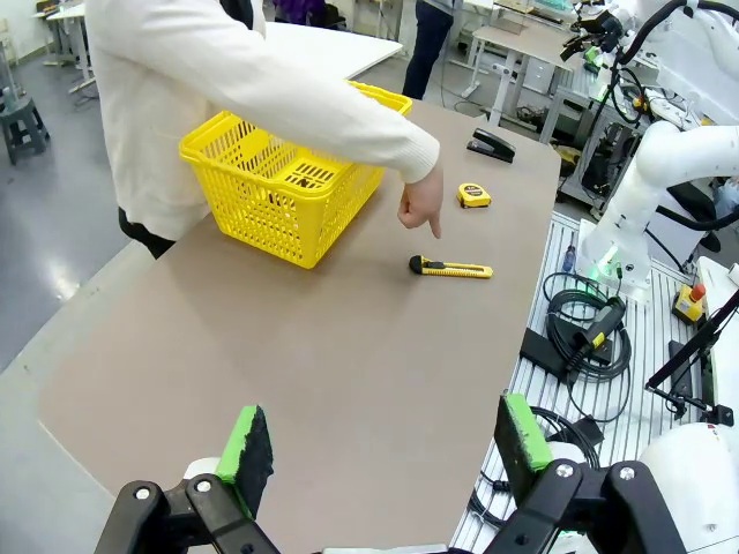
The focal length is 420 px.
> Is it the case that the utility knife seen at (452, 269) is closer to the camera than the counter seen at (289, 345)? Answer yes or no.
No.
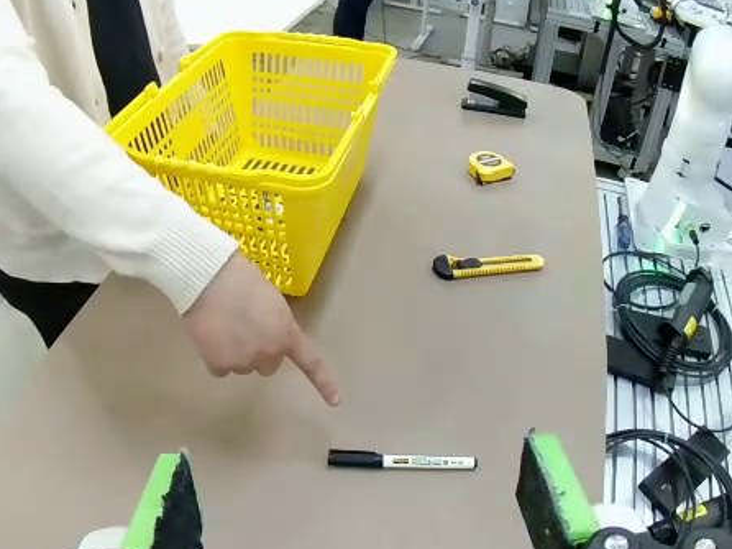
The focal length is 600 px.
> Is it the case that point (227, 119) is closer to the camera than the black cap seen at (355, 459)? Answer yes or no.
No.
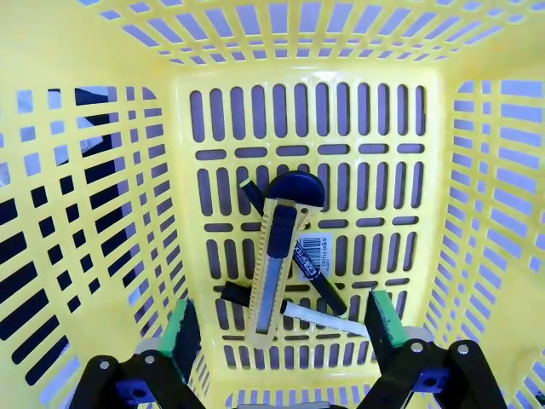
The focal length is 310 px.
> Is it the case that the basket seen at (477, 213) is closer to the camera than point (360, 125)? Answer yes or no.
Yes.
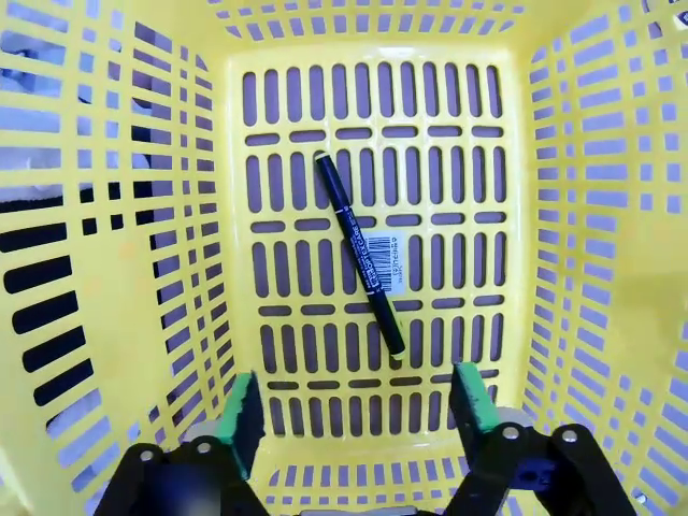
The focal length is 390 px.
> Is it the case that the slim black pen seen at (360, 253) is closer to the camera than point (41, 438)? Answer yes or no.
No.
